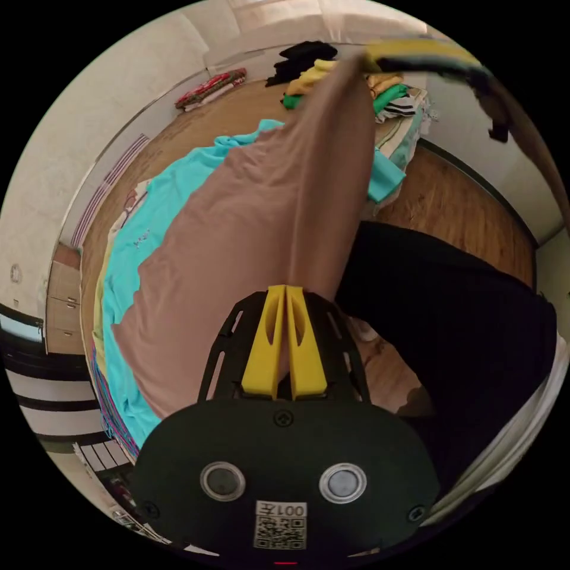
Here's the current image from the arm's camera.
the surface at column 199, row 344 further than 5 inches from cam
Yes

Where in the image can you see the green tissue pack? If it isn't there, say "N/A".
N/A

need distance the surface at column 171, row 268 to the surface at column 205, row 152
About 12.6 inches

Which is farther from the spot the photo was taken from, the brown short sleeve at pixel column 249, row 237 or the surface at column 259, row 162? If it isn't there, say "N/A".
The surface at column 259, row 162

